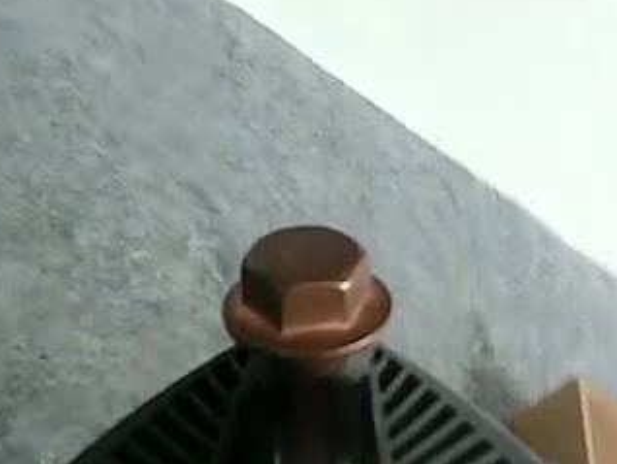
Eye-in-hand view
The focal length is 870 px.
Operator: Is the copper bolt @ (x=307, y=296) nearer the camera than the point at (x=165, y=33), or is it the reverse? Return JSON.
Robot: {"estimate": "copper bolt @ (x=307, y=296)"}
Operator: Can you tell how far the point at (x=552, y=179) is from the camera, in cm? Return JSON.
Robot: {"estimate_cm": 56.8}
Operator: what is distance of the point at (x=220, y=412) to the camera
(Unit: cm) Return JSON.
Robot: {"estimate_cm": 11.2}
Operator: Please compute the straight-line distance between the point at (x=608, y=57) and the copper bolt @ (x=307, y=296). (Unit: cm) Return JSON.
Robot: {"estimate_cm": 45.4}
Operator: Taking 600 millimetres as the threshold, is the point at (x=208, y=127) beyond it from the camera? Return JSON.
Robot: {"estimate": false}
